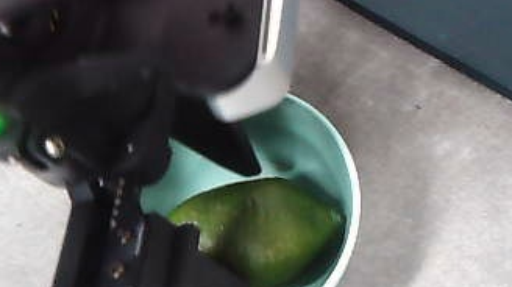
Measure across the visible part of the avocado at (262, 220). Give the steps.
Physical span ≈ 5.2 cm
Opposite edges: (225, 185), (310, 266)
Span in pixels = √((310 - 225)² + (266 - 185)²) = 117 px
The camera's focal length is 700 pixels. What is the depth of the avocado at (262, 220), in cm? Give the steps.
Depth = focal length × physical span / span in pixels = 700 × 5.2 / 117 = 31.1 cm
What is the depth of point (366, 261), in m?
0.334
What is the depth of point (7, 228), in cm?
38.8
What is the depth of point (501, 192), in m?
0.329
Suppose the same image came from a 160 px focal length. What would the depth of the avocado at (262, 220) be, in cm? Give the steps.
Depth = focal length × physical span / span in pixels = 160 × 5.2 / 117 = 7.1 cm
